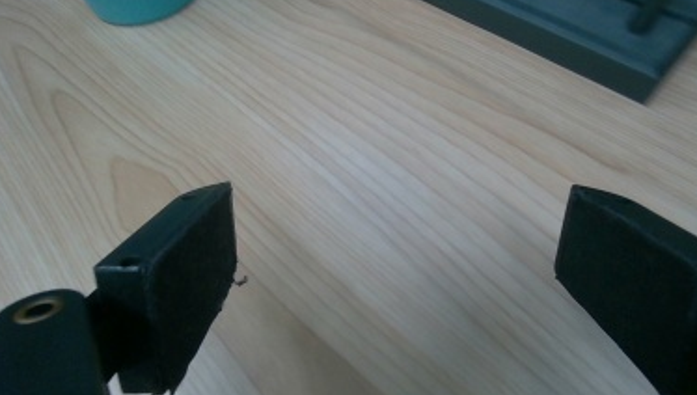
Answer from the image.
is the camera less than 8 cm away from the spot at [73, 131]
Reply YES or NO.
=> NO
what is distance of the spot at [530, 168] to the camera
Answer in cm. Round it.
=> About 15 cm
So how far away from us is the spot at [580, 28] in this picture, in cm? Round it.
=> About 17 cm
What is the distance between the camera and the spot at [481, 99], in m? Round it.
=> About 0.17 m
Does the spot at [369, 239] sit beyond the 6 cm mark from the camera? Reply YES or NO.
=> YES
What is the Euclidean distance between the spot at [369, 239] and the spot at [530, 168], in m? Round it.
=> About 0.07 m
